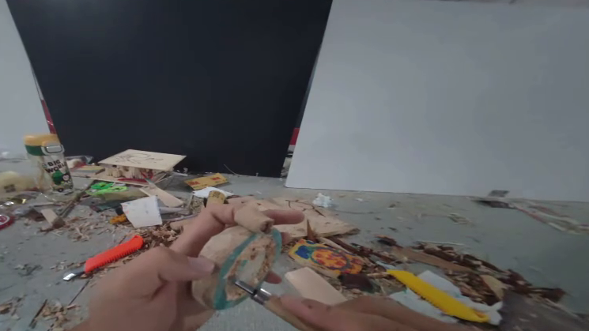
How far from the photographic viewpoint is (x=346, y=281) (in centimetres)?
38.4

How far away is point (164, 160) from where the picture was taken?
0.71 meters

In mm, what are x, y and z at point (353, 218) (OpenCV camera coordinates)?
(141, 176, 677)

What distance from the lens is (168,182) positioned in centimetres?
73.4

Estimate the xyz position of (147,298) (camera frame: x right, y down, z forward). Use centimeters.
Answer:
(-5.9, 7.5, 8.3)

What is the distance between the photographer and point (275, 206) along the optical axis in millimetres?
624

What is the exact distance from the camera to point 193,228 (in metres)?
0.13

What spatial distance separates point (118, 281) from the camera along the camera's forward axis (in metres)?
0.08

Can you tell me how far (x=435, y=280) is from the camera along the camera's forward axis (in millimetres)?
462

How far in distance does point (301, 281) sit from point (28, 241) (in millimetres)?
495

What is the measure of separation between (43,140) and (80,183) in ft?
0.80

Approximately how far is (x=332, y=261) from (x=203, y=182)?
1.567 feet

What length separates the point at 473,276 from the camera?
50.5cm

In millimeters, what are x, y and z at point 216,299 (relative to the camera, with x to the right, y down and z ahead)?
(-36, 90, 109)

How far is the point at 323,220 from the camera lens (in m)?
0.60
